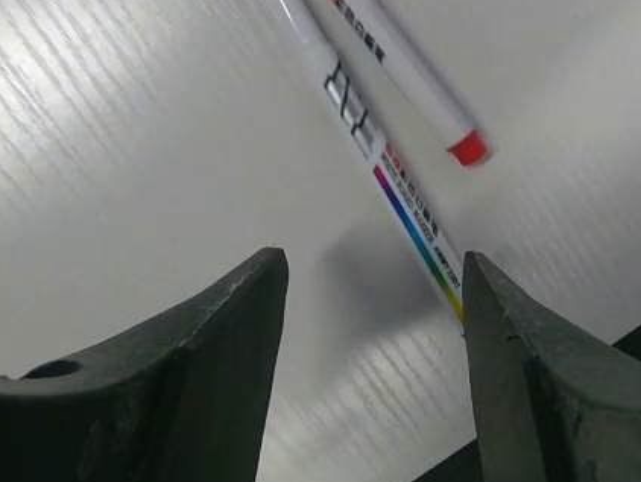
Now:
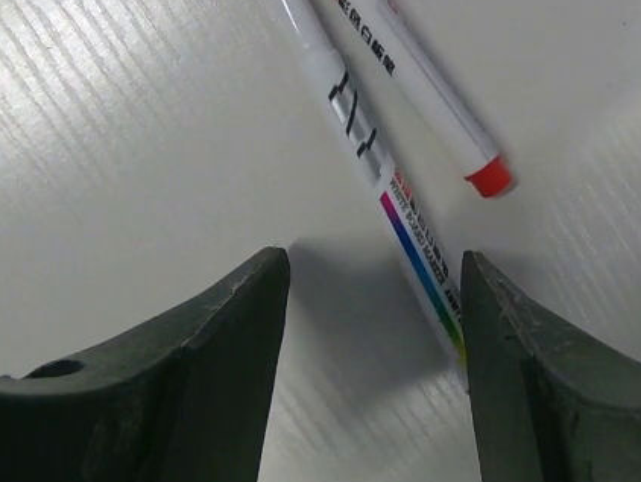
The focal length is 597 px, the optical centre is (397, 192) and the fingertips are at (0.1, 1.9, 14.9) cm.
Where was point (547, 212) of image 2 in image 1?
[518, 178]
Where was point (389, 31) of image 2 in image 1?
[379, 25]
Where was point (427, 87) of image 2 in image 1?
[412, 72]
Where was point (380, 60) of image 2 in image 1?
[371, 50]
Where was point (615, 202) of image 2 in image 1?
[576, 170]
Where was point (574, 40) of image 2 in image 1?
[533, 30]
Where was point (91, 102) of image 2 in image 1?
[117, 95]
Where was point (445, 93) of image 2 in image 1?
[427, 77]
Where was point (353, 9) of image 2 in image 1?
[348, 8]
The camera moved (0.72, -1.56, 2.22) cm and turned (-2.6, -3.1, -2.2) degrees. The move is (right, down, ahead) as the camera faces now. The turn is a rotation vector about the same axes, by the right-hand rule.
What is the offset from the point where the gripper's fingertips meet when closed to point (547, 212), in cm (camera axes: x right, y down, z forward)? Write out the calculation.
Same point in image 1: (518, 178)
Lens distortion: small
With the camera's turn undone = (518, 178) rotated by (2.6, 3.1, 2.2) degrees = (553, 156)
Disparity in y = 156 - 212 = -56 px
Pixels from centre = 156 - 192 = -36 px
Depth = (focal length * move down - pixels from centre * move ahead) / disparity = (597 * (-1.56) - (-36) * 2.22) / (-56) = (-931.32 - (-79.92)) / (-56) = -851.4 / (-56) = 15.2 cm
Right of the camera = (x - centre x) * depth / focal length = (547 - 397) * 15.2 / 597 = 3.8 cm
Down from the camera = (y - centre y) * depth / focal length = (212 - 192) * 15.2 / 597 = 0.5 cm
Offset = (right, down, depth) - fingertips = (3.8, 0.5, 15.2) - (0.1, 1.9, 14.9) = (3.7, -1.4, 0.3) cm
Between the fingers? maybe
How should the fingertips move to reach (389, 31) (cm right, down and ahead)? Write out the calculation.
Same point in image 1: (379, 25)
Lens distortion: small
With the camera's turn undone = (379, 25) rotated by (2.6, 3.1, 2.2) degrees = (418, -5)
Disparity in y = -5 - 31 = -36 px
Pixels from centre = -5 - 192 = -197 px
Depth = (focal length * move down - pixels from centre * move ahead) / disparity = (597 * (-1.56) - (-197) * 2.22) / (-36) = (-931.32 - (-437.34)) / (-36) = -493.98 / (-36) = 13.7 cm
Right of the camera = (x - centre x) * depth / focal length = (389 - 397) * 13.7 / 597 = -0.2 cm
Down from the camera = (y - centre y) * depth / focal length = (31 - 192) * 13.7 / 597 = -3.7 cm
Offset = (right, down, depth) - fingertips = (-0.2, -3.7, 13.7) - (0.1, 1.9, 14.9) = (-0.3, -5.6, -1.2) cm
Between the fingers? no
